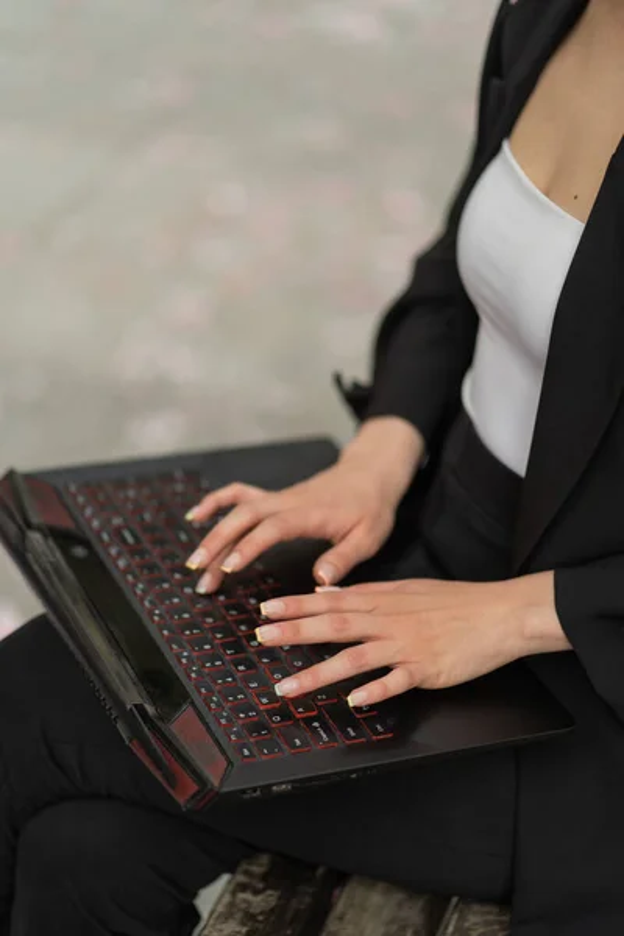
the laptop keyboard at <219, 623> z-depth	151 centimeters
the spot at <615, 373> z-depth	146 centimeters
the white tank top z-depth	153 centimeters
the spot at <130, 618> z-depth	150 centimeters
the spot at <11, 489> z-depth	161 centimeters
